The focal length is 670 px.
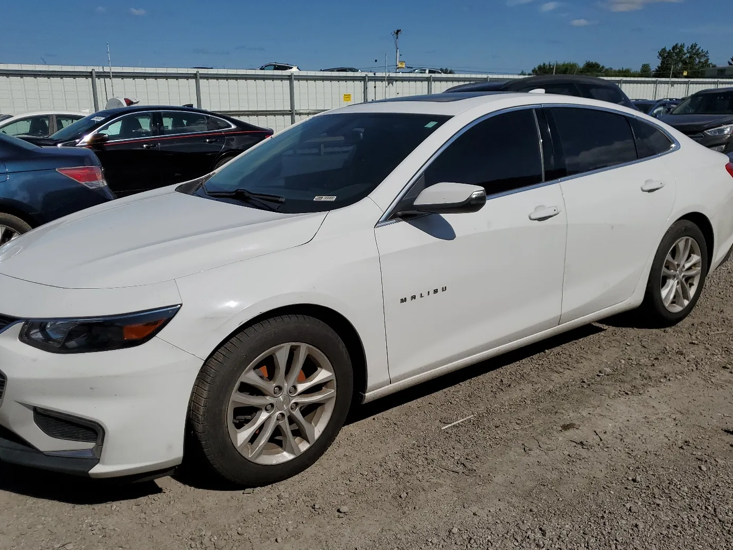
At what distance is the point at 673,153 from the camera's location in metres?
4.48

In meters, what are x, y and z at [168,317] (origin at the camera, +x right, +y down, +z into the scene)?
(-0.74, 0.16, 2.48)

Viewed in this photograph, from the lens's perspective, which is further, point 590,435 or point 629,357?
point 629,357

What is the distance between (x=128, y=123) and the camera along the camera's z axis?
9.84 m

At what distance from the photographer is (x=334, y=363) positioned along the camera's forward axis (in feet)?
9.54

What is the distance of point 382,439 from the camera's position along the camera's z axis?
330cm

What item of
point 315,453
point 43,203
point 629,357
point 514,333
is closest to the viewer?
point 315,453

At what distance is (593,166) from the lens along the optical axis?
3980 millimetres

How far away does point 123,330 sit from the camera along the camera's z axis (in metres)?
2.46

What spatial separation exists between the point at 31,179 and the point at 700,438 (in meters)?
5.20

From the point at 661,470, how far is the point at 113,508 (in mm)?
2349

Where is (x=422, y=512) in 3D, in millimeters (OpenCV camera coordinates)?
(222, 950, 2685)

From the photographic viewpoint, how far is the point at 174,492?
9.35 feet

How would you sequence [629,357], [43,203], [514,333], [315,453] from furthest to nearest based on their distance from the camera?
[43,203] → [629,357] → [514,333] → [315,453]

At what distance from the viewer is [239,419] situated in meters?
2.77

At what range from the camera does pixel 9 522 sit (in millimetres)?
2643

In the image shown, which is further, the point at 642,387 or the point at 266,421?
the point at 642,387

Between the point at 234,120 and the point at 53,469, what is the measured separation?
921 centimetres

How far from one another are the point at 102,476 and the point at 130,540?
0.92ft

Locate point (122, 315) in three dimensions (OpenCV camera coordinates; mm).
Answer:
(-899, 149, 2454)

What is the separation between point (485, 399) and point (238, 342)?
5.42 feet

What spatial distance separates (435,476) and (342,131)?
76.8 inches

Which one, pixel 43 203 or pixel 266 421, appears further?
pixel 43 203
